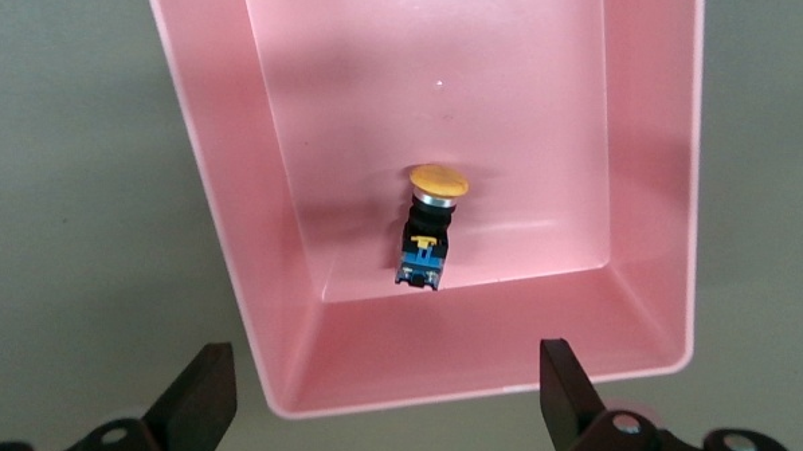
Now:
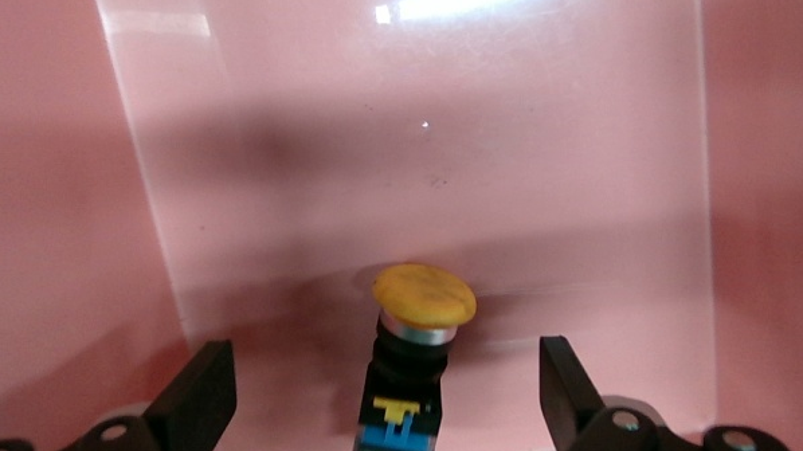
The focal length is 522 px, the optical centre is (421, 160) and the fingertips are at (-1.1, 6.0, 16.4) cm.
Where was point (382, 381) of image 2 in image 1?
[414, 229]
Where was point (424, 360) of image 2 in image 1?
[439, 216]
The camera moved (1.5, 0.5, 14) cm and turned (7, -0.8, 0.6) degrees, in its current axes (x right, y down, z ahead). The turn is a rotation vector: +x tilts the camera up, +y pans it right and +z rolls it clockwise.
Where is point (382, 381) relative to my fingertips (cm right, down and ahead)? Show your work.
Same point in image 1: (414, 229)
Lens distortion: small
Without the rotation = (414, 229) rotated by (-7, 0.8, -0.6) degrees = (422, 295)
Parallax in y = 295 - 381 = -86 px
Pixels from centre = 295 - 160 = 135 px
Depth = (focal length * move down - pixels from centre * move ahead) / parallax = (522 * 0.5 - 135 * 14) / (-86) = (261 - 1890) / (-86) = -1629 / (-86) = 18.9 cm
Right of the camera = (x - centre x) * depth / focal length = (382 - 421) * 18.9 / 522 = -1.4 cm
Down from the camera = (y - centre y) * depth / focal length = (381 - 160) * 18.9 / 522 = 8.0 cm
From the fingertips = (right, down, depth) - fingertips = (-1.4, 8.0, 18.9) - (-1.1, 6.0, 16.4) = (-0.3, 2.0, 2.5) cm
Between the fingers? no
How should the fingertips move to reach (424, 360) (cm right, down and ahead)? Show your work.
Same point in image 1: (439, 216)
Lens distortion: small
Without the rotation = (439, 216) rotated by (-7, 0.8, -0.6) degrees = (448, 282)
Parallax in y = 282 - 360 = -78 px
Pixels from centre = 282 - 160 = 122 px
Depth = (focal length * move down - pixels from centre * move ahead) / parallax = (522 * 0.5 - 122 * 14) / (-78) = (261 - 1708) / (-78) = -1447 / (-78) = 18.6 cm
Right of the camera = (x - centre x) * depth / focal length = (424 - 421) * 18.6 / 522 = 0.1 cm
Down from the camera = (y - centre y) * depth / focal length = (360 - 160) * 18.6 / 522 = 7.1 cm
From the fingertips = (right, down, depth) - fingertips = (0.1, 7.1, 18.6) - (-1.1, 6.0, 16.4) = (1.2, 1.1, 2.2) cm
Between the fingers? no
